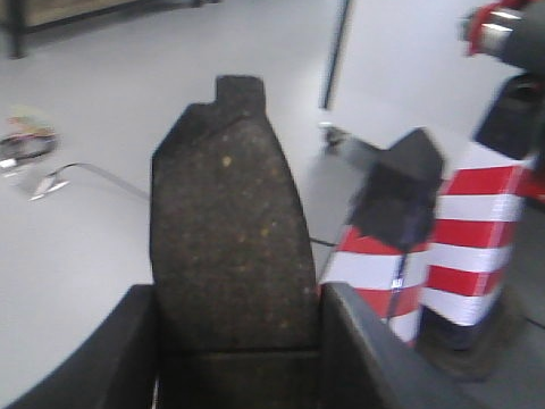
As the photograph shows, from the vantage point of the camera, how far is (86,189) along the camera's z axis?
1740mm

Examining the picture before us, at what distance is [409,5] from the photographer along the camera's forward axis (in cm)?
161.2

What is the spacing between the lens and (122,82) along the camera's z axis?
2312 mm

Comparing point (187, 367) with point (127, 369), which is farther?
point (187, 367)

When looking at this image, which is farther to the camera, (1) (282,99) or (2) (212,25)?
(2) (212,25)

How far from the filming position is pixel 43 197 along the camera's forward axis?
1.690 metres

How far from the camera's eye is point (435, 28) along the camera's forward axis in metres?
1.592

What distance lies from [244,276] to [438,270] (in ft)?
4.158

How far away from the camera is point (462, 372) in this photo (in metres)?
1.321

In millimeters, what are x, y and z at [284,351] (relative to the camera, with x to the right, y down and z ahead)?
(2, 31, 120)

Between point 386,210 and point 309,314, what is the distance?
79.0 centimetres

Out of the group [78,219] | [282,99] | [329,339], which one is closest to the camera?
[329,339]

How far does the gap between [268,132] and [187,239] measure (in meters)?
0.031

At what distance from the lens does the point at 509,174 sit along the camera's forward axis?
45.09 inches

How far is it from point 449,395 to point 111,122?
82.70 inches

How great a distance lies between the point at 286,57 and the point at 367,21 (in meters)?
0.961

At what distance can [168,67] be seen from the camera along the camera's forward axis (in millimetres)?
2455

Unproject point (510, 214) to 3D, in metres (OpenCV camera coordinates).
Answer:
(0.501, 0.019, 1.224)

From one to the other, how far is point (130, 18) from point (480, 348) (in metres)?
2.331

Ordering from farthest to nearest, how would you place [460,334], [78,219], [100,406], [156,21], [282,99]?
1. [156,21]
2. [282,99]
3. [78,219]
4. [460,334]
5. [100,406]

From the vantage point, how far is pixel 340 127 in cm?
198.8

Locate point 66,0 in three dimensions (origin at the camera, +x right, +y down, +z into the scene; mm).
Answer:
(-923, -914, 2437)
